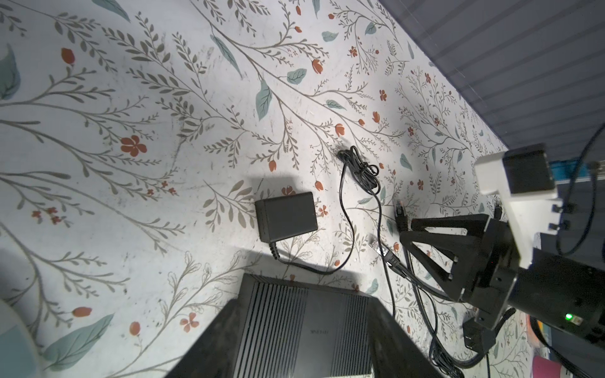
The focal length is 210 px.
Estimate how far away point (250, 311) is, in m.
0.156
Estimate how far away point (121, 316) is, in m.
0.140
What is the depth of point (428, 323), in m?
0.300
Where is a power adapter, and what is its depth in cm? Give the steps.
Pixel: (286, 216)
Endpoints: (282, 196), (289, 237)
Size in the image = √((289 - 282)² + (237 - 196)²) = 42 px
Actual size ≈ 3.4 cm
Depth = focal length · actual size / size in the image = 210 · 3.4 / 42 = 17.0 cm
